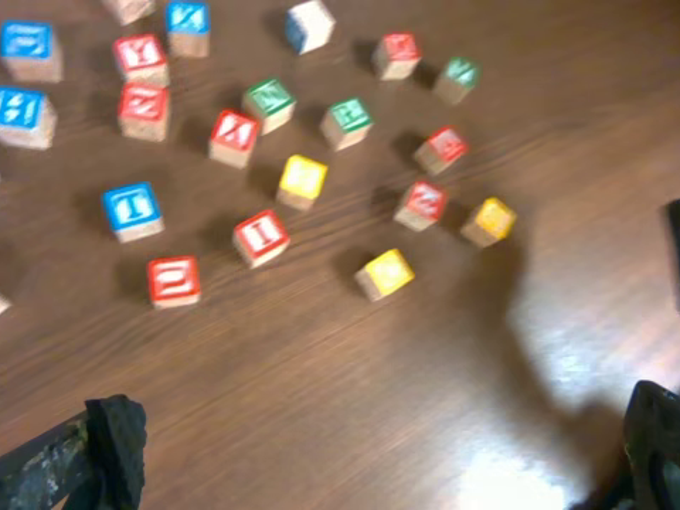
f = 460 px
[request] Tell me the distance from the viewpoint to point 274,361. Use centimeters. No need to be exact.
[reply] 37
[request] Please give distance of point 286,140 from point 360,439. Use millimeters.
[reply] 267
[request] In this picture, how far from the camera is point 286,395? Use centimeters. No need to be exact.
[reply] 36
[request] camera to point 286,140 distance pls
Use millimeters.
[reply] 425
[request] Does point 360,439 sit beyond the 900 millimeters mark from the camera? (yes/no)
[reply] no
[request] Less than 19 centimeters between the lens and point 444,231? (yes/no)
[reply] no
